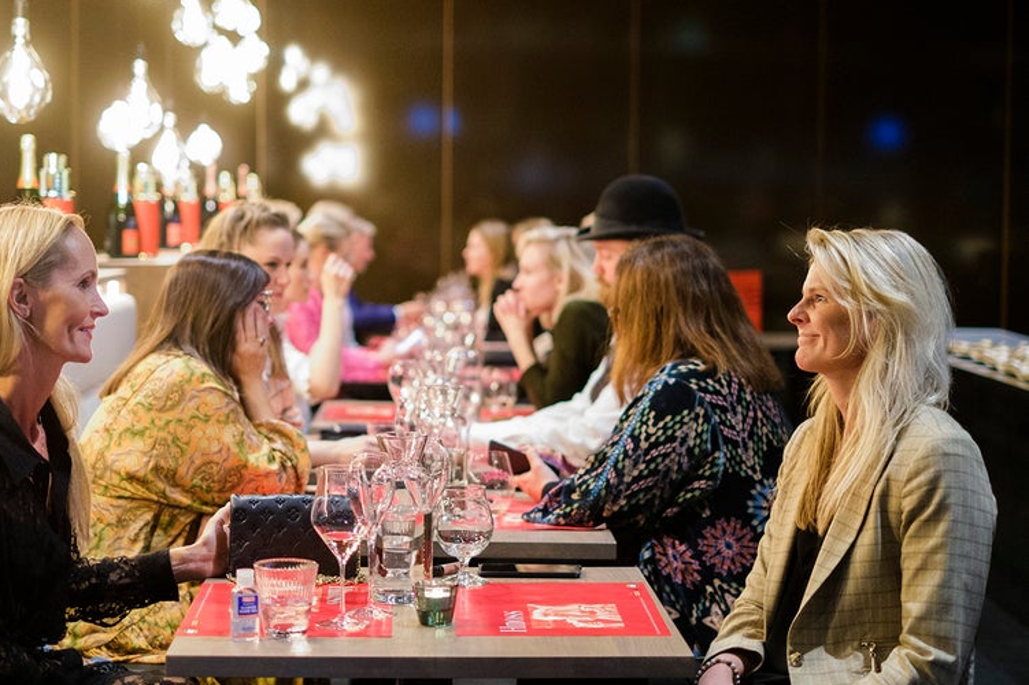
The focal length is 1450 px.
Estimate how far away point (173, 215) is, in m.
6.891
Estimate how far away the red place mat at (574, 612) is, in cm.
241.2
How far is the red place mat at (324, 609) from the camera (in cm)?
237.9
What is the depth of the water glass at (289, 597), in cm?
225.0
